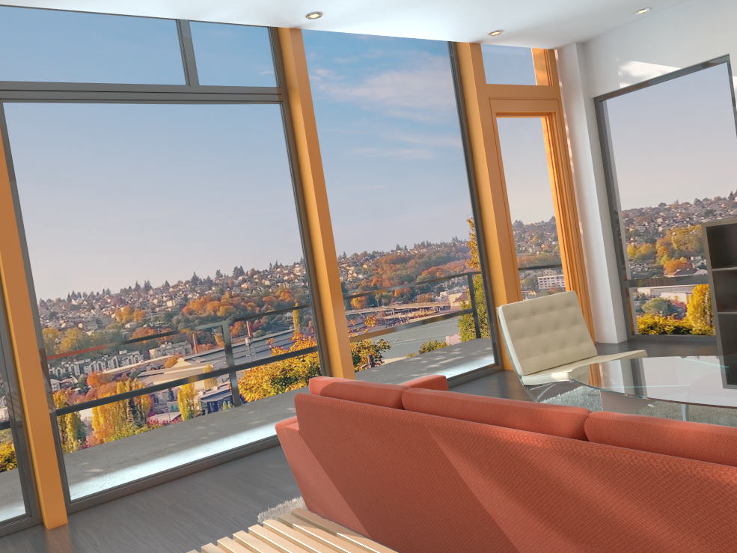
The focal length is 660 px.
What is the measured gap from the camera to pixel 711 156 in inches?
241

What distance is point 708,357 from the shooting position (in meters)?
3.78

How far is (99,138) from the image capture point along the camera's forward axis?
4436 mm

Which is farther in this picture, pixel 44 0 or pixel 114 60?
pixel 114 60

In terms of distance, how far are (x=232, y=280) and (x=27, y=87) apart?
184cm

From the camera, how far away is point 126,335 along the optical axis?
4.47 metres

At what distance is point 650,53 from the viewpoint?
20.8ft

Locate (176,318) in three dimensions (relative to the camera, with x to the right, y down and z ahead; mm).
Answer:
(-1356, 295, 4673)

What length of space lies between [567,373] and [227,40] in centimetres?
344

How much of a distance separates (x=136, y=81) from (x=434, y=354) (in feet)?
11.0

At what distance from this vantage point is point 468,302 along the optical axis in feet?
20.8

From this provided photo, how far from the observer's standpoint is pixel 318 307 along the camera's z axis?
17.5ft

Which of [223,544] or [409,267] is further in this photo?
[409,267]

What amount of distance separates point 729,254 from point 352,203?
3.26 meters

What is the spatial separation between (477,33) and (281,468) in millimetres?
4133

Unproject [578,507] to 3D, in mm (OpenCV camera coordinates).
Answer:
(538, 591, 1702)

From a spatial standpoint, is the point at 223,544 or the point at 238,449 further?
the point at 238,449

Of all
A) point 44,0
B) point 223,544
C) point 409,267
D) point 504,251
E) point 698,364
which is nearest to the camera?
point 223,544

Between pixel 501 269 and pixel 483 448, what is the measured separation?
4.56m

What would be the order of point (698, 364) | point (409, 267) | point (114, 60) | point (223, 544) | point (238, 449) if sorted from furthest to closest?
point (409, 267) → point (238, 449) → point (114, 60) → point (698, 364) → point (223, 544)

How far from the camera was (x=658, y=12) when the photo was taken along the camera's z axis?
20.4 ft

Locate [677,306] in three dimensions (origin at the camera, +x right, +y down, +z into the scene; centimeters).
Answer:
(306, 30, 659)

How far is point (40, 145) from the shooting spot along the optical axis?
4225 mm
